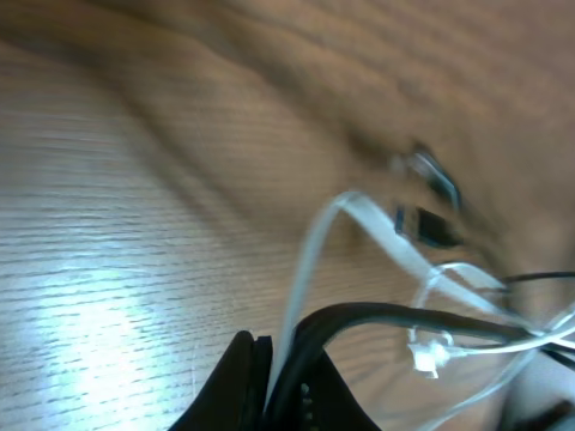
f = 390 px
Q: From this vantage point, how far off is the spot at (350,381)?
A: 276 millimetres.
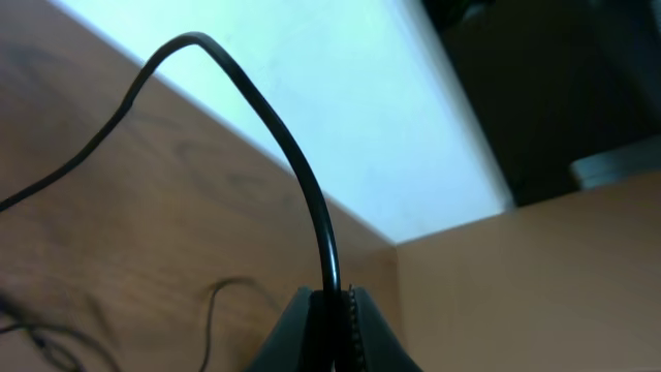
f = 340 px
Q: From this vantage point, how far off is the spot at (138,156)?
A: 454 millimetres.
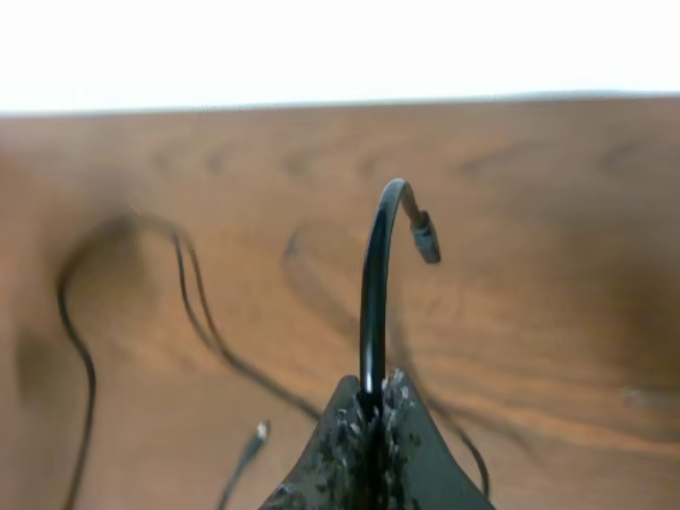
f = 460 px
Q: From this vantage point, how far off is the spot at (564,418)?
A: 332 millimetres.
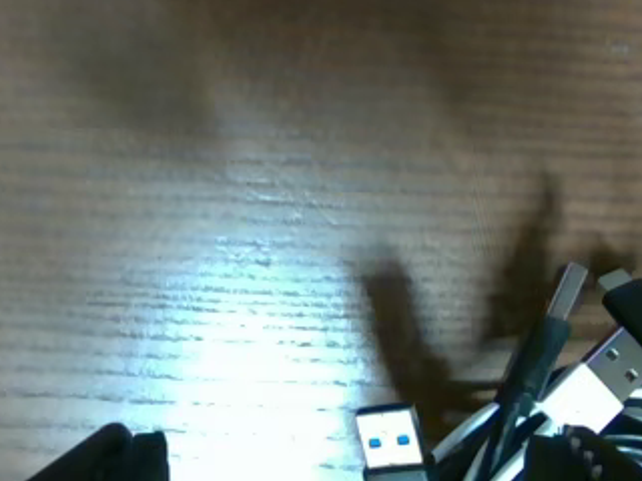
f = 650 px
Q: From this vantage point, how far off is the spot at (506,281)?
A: 162 millimetres.
